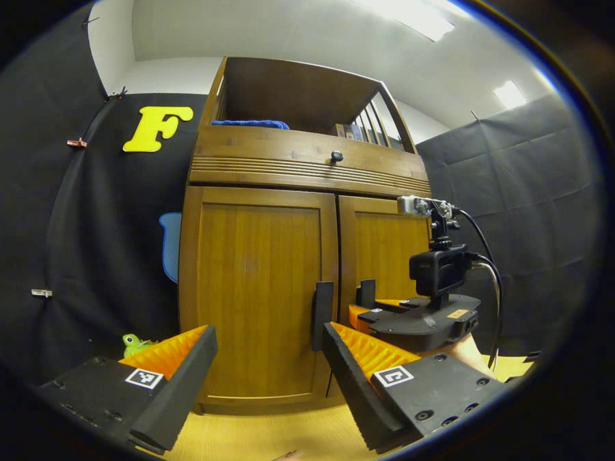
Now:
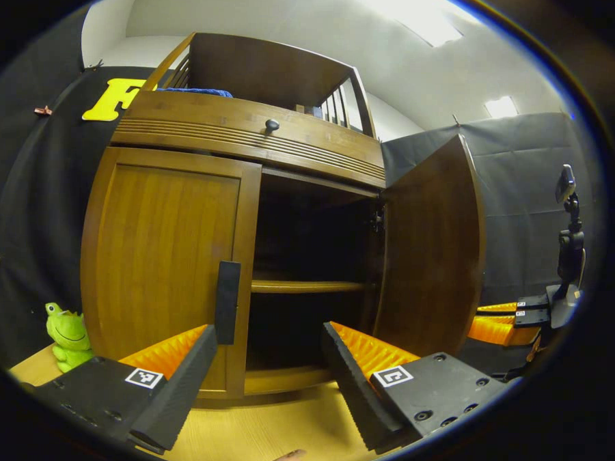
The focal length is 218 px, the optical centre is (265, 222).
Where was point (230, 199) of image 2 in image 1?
[314, 228]
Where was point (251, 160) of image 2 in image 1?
[325, 190]
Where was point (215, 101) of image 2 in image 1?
[278, 134]
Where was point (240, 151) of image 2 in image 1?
[315, 183]
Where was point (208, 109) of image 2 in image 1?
[275, 144]
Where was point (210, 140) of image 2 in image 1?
[286, 175]
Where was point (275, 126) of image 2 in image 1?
[338, 156]
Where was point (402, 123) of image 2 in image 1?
[425, 123]
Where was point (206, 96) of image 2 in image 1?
[268, 130]
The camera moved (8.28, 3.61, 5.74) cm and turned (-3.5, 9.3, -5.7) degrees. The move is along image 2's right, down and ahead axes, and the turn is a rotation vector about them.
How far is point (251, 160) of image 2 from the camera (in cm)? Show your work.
In image 1: (325, 190)
Lens distortion: too large to triangulate
Depth by eye ≈ 37.4 cm
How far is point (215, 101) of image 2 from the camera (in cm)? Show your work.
In image 1: (278, 134)
Lens distortion: too large to triangulate
Depth by eye ≈ 36.4 cm
